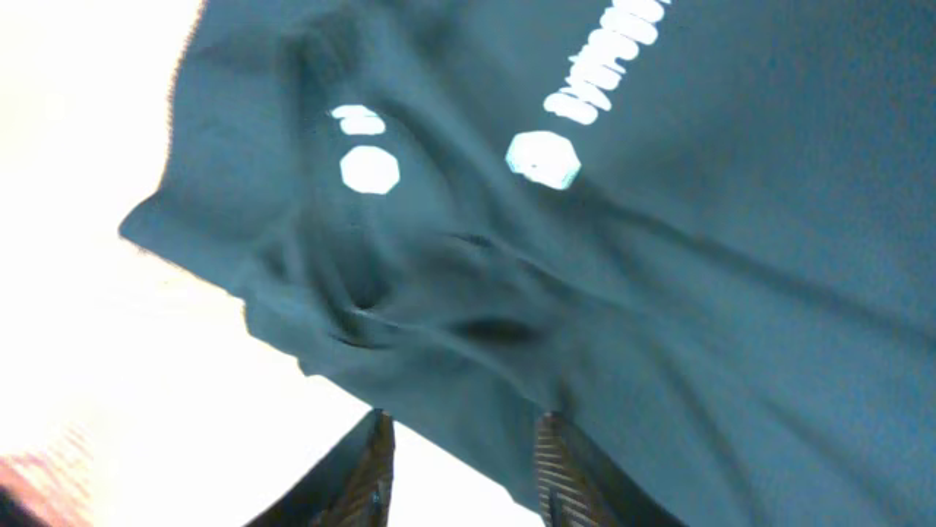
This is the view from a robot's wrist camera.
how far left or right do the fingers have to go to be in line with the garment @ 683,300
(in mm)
91 right
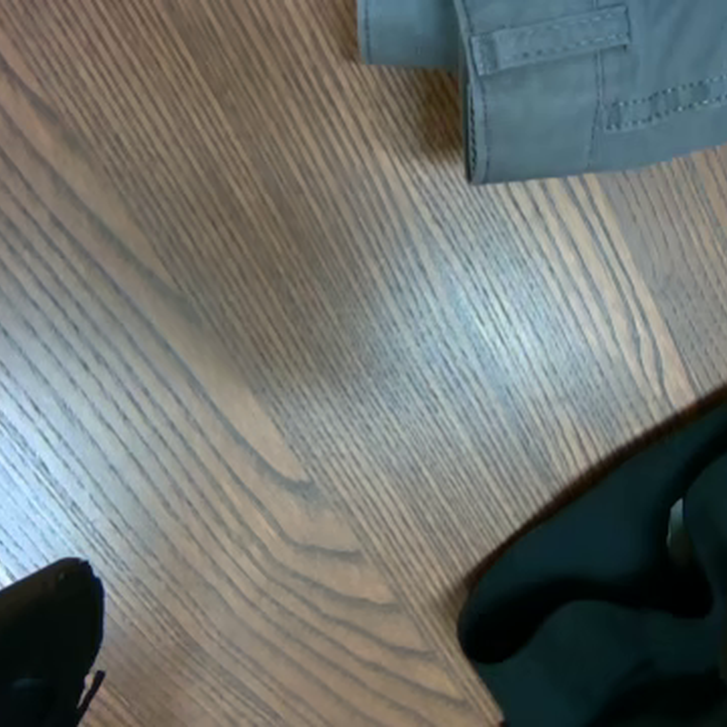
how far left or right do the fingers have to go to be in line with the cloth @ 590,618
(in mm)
75 right
